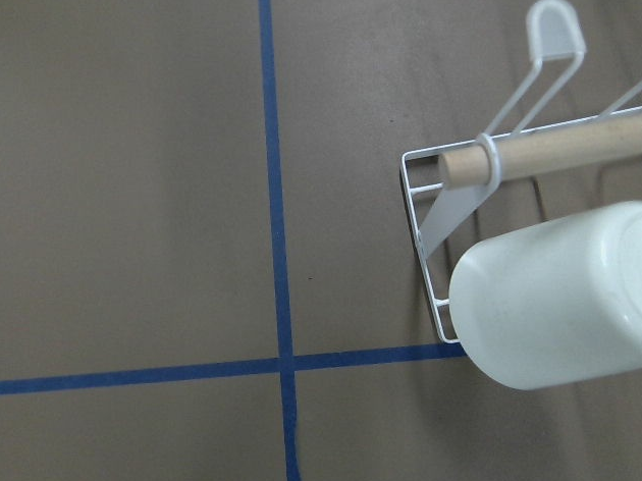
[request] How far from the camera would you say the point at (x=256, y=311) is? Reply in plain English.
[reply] About 33.1 centimetres.
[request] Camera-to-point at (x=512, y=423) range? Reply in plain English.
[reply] Roughly 30.3 centimetres.
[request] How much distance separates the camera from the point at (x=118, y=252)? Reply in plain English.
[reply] The depth is 34.7 centimetres.
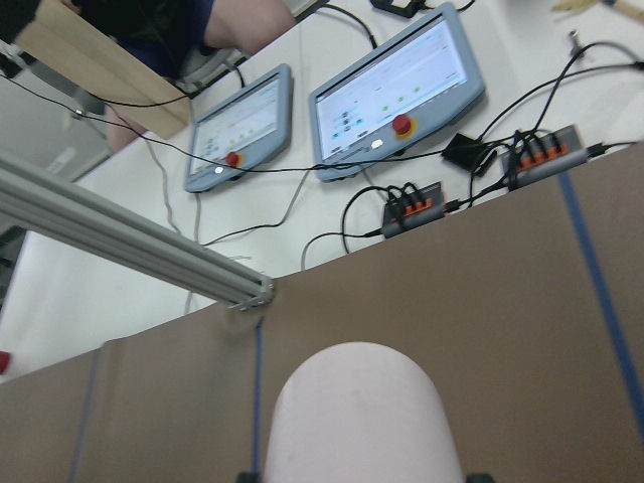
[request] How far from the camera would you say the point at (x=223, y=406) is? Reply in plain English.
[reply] About 61.4 centimetres.
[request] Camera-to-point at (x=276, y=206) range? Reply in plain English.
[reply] Roughly 86.8 centimetres.
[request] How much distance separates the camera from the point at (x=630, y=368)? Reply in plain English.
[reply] The depth is 37.0 centimetres.
